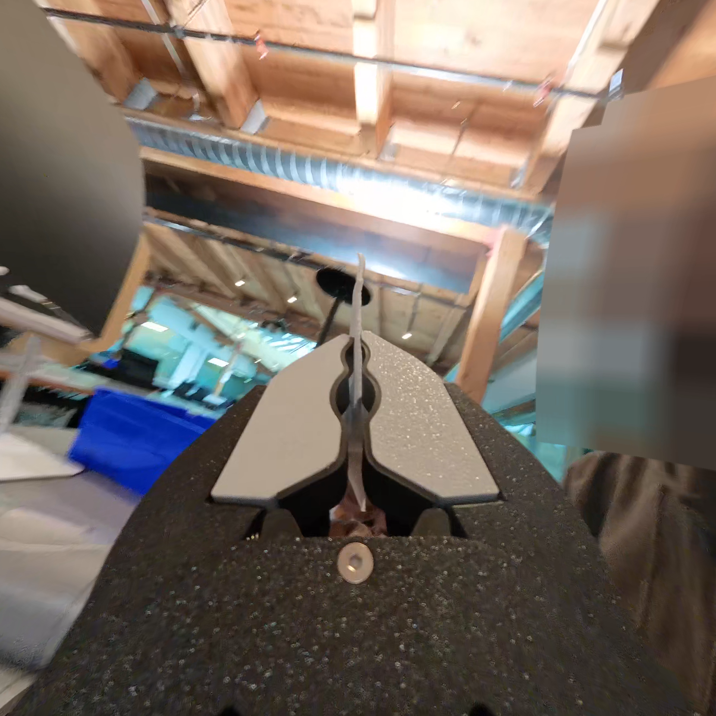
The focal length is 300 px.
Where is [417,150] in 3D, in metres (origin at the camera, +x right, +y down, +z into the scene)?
(0.510, -1.768, 2.559)

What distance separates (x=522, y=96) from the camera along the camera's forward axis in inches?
78.56

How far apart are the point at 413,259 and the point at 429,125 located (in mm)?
1020

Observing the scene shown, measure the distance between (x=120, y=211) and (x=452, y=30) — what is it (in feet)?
7.815

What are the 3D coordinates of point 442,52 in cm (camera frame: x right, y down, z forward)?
(54.3, -196.1, 193.0)

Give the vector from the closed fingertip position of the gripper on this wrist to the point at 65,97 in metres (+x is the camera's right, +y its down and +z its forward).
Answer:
(-0.419, -0.363, 0.286)

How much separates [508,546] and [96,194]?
0.656m

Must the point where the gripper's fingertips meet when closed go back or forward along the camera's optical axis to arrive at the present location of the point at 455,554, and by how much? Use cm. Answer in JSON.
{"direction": "back", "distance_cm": 9.3}

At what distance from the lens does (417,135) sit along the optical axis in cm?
247.2

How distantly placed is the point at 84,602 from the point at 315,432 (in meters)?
0.179

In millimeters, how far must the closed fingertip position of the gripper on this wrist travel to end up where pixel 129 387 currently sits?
3154

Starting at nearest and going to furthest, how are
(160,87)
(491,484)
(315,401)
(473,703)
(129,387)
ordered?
(473,703), (491,484), (315,401), (129,387), (160,87)

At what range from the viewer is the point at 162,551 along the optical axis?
0.055 meters

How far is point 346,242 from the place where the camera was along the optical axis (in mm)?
2615

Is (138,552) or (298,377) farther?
(298,377)

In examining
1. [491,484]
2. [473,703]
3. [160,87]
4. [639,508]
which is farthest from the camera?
[160,87]

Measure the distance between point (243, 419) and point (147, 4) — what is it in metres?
3.722

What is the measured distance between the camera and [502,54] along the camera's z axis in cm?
183.3

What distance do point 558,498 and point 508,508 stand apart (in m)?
0.011

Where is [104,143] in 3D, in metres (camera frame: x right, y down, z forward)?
(-0.414, -0.351, 0.491)

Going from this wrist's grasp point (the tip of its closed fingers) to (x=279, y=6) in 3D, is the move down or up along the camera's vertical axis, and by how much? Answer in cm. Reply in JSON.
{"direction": "up", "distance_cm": 233.6}

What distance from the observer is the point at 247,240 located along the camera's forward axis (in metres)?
4.742

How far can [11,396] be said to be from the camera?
15.30 inches

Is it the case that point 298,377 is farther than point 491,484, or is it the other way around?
point 298,377

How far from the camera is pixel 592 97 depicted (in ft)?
4.615

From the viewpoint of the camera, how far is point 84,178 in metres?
0.443

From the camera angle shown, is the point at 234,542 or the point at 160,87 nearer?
the point at 234,542
